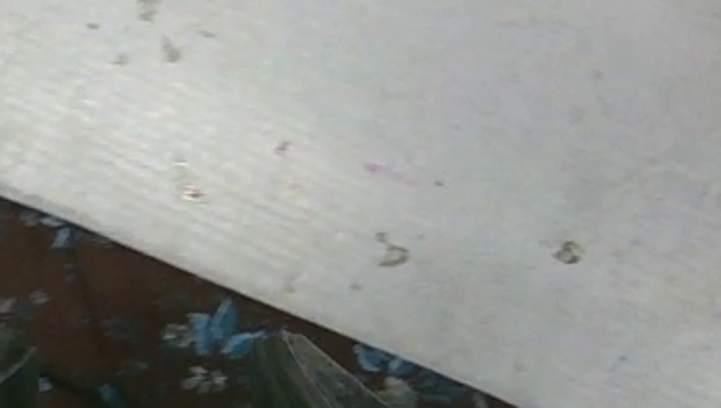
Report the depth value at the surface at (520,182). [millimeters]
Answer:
205
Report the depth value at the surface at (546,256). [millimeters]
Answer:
204
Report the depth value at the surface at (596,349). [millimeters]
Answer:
203
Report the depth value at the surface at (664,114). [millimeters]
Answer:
211
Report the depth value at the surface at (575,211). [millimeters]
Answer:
206
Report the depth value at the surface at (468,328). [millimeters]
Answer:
199
